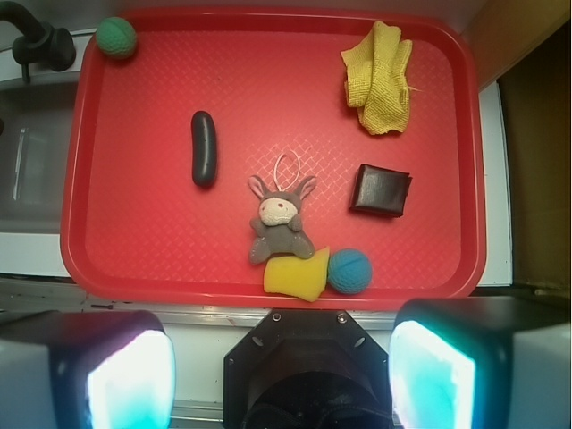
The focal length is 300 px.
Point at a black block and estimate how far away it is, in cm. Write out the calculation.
Location: (380, 189)
Endpoints: (354, 186), (406, 197)
Span in pixels = √((406 − 354)² + (197 − 186)²) = 53 px
Real span ≈ 5.1 cm
Distance from the camera = focal length × real span / span in pixels = 300 × 5.1 / 53 = 28.9 cm
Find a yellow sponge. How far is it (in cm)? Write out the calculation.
Location: (297, 273)
Endpoints: (265, 268), (326, 275)
Span in pixels = √((326 − 265)² + (275 − 268)²) = 61 px
Real span ≈ 5.6 cm
Distance from the camera = focal length × real span / span in pixels = 300 × 5.6 / 61 = 27.5 cm
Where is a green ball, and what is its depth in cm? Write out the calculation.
Location: (117, 37)
Endpoints: (96, 37), (136, 37)
Span in pixels = 136 − 96 = 40 px
Real span ≈ 4.2 cm
Distance from the camera = focal length × real span / span in pixels = 300 × 4.2 / 40 = 31.5 cm
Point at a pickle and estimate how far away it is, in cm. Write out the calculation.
Location: (204, 147)
Endpoints: (204, 111), (205, 187)
Span in pixels = √((205 − 204)² + (187 − 111)²) = 76 px
Real span ≈ 7.6 cm
Distance from the camera = focal length × real span / span in pixels = 300 × 7.6 / 76 = 30.0 cm
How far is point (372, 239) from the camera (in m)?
0.29
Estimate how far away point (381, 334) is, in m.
0.28
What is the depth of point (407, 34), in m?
0.31
